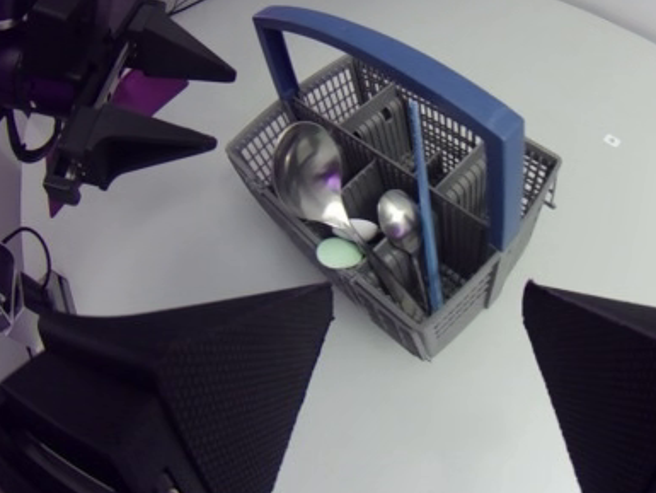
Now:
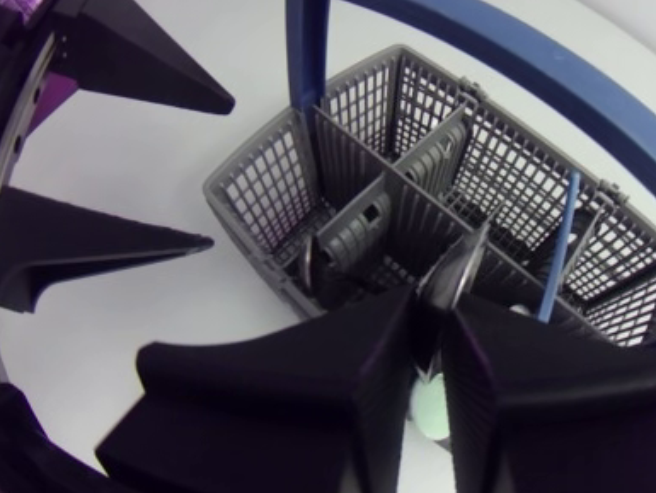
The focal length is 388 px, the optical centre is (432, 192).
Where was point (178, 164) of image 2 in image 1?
[222, 162]
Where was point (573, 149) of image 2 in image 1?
[527, 117]
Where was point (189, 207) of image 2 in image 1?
[230, 189]
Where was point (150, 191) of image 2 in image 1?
[202, 182]
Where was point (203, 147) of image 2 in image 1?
hidden
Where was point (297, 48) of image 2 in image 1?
[272, 61]
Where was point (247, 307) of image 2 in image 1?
[267, 249]
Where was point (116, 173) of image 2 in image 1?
[176, 174]
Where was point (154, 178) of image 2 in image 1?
[204, 173]
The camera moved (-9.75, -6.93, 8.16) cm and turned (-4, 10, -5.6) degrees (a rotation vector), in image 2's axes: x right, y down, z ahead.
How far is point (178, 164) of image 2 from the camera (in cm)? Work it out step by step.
Match in image 1: (222, 162)
Lens distortion: too large to triangulate
Estimated depth ≈ 29.6 cm
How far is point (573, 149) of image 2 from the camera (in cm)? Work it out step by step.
Match in image 1: (527, 117)
Lens distortion: too large to triangulate
Estimated depth ≈ 37.0 cm
